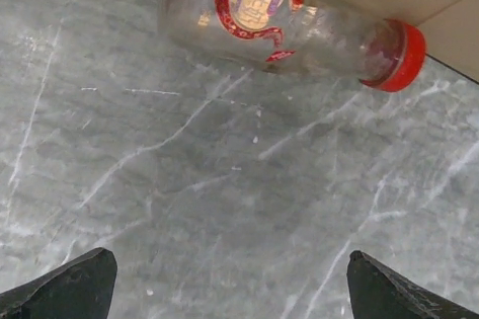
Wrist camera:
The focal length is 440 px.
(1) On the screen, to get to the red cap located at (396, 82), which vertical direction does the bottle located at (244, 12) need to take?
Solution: Down
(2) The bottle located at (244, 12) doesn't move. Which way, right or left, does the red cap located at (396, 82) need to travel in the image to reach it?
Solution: Left
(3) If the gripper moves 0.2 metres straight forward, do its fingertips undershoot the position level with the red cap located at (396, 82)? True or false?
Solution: False
